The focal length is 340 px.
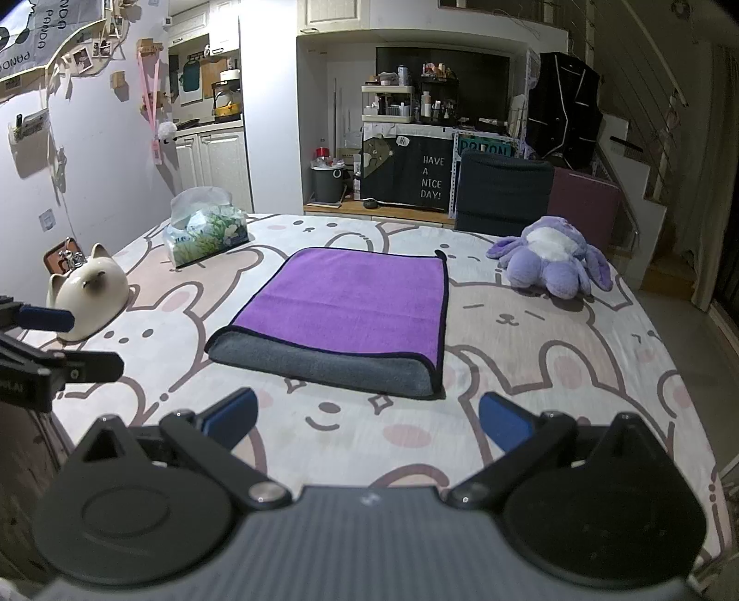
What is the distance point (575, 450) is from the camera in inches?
3.03

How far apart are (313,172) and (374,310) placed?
2073mm

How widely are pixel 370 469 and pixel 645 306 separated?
98.15 inches

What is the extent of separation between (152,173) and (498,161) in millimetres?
1324

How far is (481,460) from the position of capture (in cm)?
30.5

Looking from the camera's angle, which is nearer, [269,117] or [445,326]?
[445,326]

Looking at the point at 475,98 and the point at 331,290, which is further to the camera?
the point at 475,98

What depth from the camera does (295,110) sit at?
1.946 metres

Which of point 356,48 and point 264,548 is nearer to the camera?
point 264,548

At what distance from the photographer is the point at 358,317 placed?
19.09 inches

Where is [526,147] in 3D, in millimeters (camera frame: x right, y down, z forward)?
(940, -997, 1727)

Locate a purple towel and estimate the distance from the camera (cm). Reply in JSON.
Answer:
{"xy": [355, 304], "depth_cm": 50.8}

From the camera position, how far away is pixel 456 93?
190.2 cm

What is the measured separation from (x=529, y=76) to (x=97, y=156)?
84.16 inches

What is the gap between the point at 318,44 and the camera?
1.881 meters

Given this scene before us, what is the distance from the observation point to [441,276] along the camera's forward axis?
578mm

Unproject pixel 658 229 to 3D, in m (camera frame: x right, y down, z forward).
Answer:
(2.036, -0.595, 1.721)

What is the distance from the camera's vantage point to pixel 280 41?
65.09 inches
